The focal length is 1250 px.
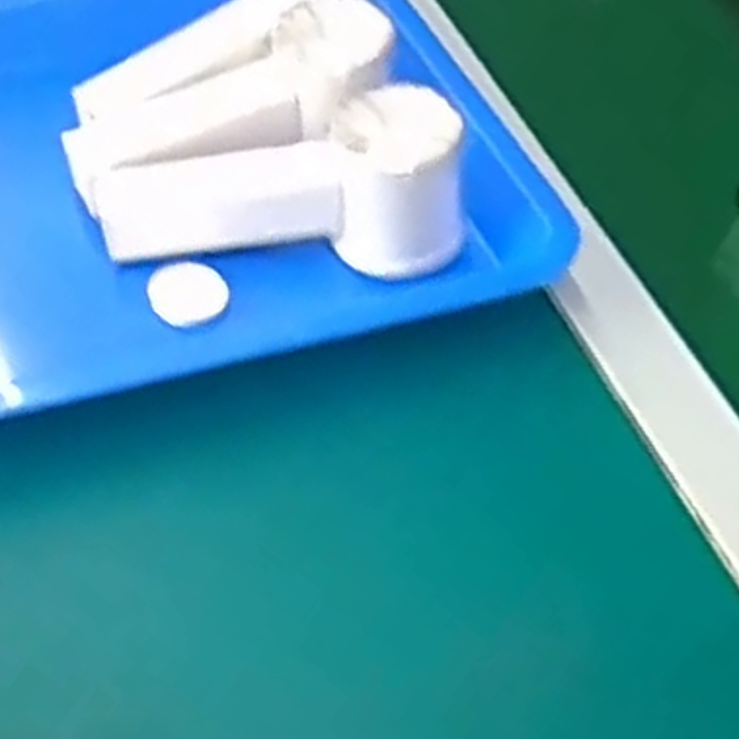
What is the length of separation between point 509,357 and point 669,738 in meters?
0.160

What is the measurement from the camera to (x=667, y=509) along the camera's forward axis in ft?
1.572

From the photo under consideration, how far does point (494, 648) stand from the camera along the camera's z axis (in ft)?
1.515

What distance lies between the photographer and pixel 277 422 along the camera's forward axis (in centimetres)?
48.9

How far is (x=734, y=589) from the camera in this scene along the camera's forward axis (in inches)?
18.16

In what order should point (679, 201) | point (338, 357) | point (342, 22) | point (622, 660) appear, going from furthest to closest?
point (679, 201) → point (342, 22) → point (338, 357) → point (622, 660)

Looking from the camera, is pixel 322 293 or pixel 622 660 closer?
pixel 622 660

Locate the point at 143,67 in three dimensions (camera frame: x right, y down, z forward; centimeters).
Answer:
(-10.3, -13.5, 57.0)

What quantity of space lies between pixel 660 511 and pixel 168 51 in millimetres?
296

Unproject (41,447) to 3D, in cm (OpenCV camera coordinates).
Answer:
(-12.4, 2.9, 46.0)

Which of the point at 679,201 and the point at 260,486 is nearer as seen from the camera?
the point at 260,486

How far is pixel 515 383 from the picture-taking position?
0.510 m

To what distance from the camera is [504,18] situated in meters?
0.871

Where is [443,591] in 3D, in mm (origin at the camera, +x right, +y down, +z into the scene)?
(28, 84, 470)

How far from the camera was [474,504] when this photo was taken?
484 millimetres

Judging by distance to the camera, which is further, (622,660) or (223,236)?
(223,236)

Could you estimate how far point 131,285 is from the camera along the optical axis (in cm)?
52.0

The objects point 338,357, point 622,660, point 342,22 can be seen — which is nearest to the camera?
point 622,660

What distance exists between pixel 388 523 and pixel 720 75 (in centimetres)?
52.4

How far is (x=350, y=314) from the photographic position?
1.706 ft

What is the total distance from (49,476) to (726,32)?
59.4cm

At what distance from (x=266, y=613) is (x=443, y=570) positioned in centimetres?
6.9

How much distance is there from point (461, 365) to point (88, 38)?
253 mm
